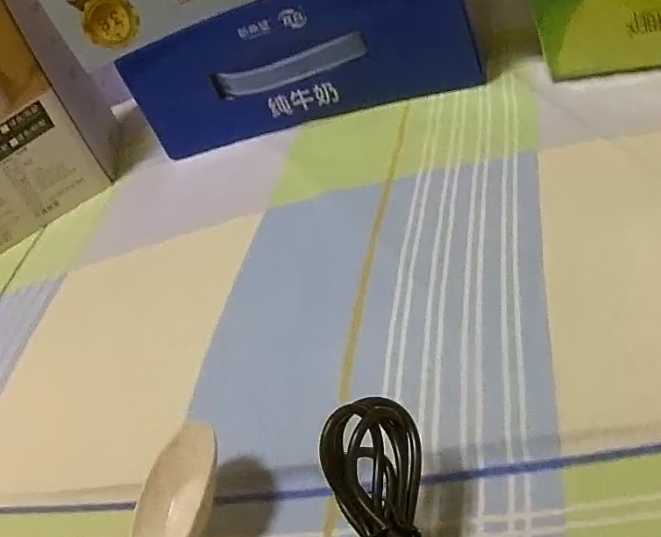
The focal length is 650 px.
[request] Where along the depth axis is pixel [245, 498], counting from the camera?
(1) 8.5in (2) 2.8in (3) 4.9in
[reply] (1) 8.5in
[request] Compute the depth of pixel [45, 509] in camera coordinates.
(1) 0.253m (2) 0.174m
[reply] (1) 0.253m
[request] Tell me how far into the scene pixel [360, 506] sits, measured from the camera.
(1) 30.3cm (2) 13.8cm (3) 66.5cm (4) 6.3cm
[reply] (2) 13.8cm
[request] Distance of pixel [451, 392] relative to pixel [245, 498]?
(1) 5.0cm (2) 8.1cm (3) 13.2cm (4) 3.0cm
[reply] (2) 8.1cm
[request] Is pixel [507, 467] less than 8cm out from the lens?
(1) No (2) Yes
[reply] (1) No
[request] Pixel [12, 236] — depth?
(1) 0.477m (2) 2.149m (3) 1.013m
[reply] (1) 0.477m
